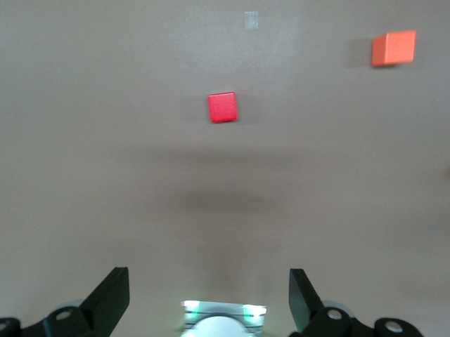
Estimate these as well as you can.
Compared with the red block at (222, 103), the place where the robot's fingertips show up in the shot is lower.
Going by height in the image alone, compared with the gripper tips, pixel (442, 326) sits lower.
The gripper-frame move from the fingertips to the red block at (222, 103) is 1 mm right, 156 mm up and 345 mm forward.
